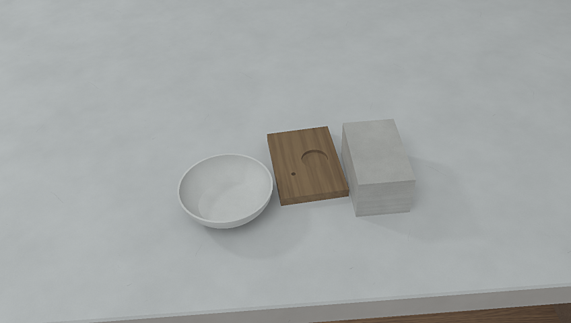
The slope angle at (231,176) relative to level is 43°.
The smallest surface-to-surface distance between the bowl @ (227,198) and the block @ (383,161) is 7 cm.
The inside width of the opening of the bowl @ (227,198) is 8 cm.
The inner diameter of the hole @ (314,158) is 3 cm.
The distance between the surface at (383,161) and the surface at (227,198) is 15 cm.
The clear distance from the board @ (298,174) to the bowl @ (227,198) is 1 cm.
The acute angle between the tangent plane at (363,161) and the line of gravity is 90°.
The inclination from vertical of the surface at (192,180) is 29°.
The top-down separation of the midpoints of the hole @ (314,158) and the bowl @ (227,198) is 10 cm.
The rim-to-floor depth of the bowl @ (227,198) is 2 cm.
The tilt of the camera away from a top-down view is 46°.
